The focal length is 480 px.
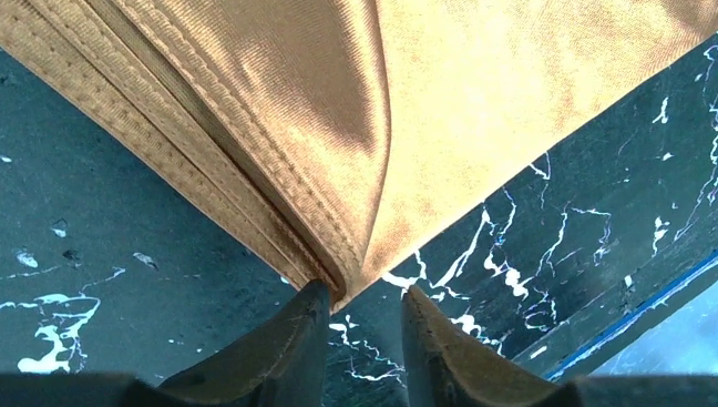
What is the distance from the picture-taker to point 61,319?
141 millimetres

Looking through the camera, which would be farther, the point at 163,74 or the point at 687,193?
the point at 687,193

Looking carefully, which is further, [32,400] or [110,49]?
[110,49]

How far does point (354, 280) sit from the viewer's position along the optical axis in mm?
172

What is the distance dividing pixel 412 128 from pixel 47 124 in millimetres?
97

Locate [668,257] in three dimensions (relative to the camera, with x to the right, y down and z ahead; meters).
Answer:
(0.213, 0.037, 0.320)

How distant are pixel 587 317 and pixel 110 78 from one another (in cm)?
31.8

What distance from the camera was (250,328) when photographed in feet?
0.588

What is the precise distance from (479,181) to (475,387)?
0.119 metres

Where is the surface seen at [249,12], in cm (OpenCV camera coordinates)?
(-2.4, -4.3, 11.0)

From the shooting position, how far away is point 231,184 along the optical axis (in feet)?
0.429

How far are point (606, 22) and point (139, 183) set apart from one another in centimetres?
15.6

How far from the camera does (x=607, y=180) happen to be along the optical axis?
22.5cm

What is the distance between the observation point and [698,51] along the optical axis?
0.197 m

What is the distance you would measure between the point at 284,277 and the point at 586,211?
0.157 meters

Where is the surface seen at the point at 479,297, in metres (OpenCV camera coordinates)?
(0.061, 0.048, 0.239)

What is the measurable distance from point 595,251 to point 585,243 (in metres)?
0.016

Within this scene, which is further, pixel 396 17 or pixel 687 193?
pixel 687 193

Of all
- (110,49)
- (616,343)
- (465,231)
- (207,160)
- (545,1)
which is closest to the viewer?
(110,49)

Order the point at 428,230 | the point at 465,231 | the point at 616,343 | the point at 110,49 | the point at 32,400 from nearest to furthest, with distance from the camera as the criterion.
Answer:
the point at 32,400 < the point at 110,49 < the point at 428,230 < the point at 465,231 < the point at 616,343

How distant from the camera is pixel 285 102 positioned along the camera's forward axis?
0.411 ft

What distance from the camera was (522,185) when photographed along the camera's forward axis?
0.655ft

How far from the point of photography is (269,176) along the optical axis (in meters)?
0.132
